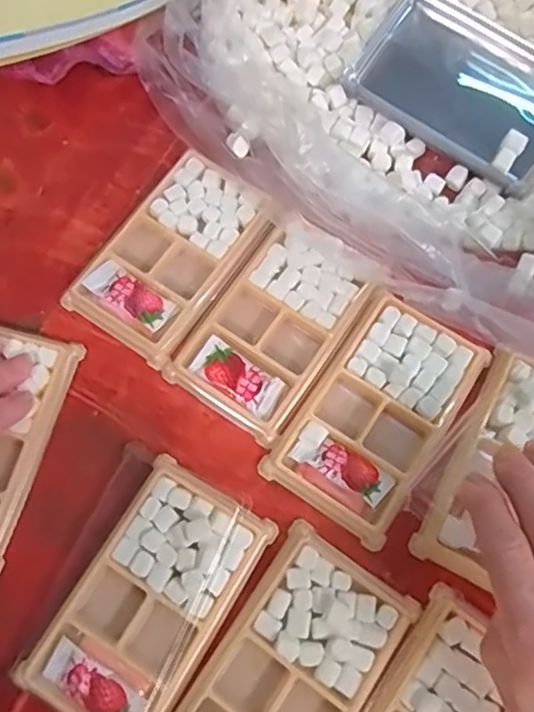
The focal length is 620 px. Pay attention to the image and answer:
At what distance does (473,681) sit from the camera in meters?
0.329

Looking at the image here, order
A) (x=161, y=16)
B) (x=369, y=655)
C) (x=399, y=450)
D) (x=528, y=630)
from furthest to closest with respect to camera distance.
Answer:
(x=161, y=16) > (x=399, y=450) > (x=369, y=655) > (x=528, y=630)

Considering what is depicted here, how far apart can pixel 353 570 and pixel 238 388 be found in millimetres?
119

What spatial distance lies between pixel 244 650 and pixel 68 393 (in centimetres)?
17.8

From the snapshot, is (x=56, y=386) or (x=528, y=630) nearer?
(x=528, y=630)

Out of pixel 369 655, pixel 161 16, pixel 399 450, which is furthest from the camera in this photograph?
pixel 161 16

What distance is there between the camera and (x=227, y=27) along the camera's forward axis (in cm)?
41.2

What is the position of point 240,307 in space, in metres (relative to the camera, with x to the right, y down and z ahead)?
(-0.017, -0.031, 0.394)

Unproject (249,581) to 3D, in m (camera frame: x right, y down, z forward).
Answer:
(-0.010, 0.124, 0.347)

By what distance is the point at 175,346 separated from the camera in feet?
1.261

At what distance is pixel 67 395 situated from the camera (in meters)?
0.380

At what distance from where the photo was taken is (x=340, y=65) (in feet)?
1.407

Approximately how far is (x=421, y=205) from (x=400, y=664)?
27.3cm

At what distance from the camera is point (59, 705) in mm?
325

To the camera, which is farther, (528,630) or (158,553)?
(158,553)

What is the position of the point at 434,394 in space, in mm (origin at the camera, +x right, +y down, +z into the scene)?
(99, 23, 373)

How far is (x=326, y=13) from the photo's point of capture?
0.439 m

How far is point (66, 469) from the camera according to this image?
0.367 meters

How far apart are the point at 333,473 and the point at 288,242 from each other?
0.149 m

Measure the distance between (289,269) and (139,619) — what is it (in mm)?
221

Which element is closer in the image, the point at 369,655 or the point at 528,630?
the point at 528,630

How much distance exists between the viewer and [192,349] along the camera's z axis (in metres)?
0.382

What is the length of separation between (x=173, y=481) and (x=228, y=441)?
0.133 ft
